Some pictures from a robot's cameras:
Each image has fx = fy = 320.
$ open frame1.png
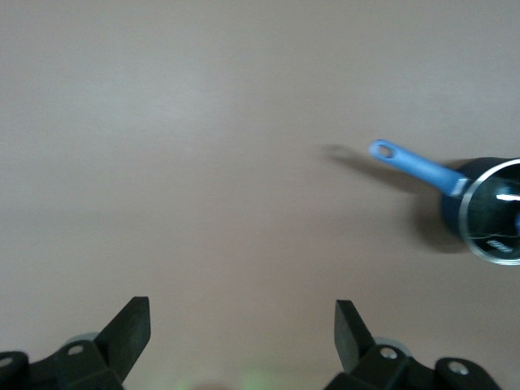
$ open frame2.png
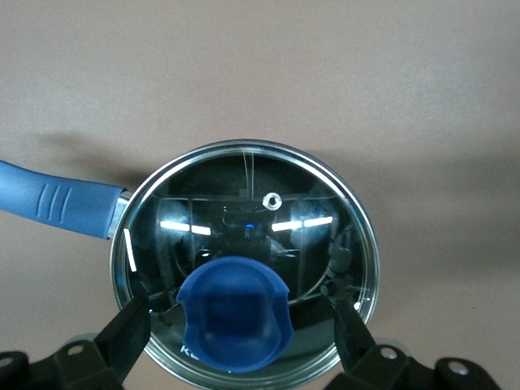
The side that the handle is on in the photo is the left.
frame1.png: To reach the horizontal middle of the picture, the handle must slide left.
